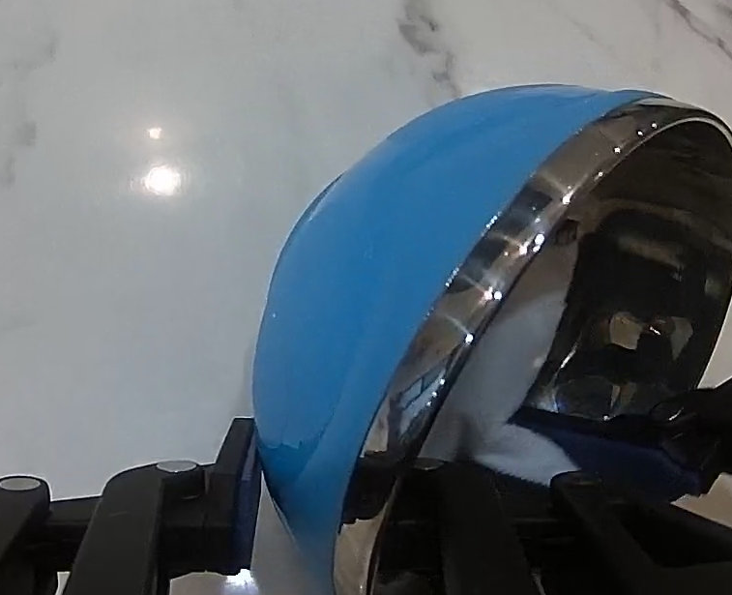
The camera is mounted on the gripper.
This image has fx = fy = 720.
The photo places the spot at pixel [486, 409] at a depth of 167 millimetres.
Seen from the camera, the spot at pixel [453, 138] lies at a depth of 113 millimetres.
The z-distance from the camera to the spot at pixel [328, 422] is 101 millimetres.
In camera coordinates, the spot at pixel [533, 312] has a depth of 169 millimetres.
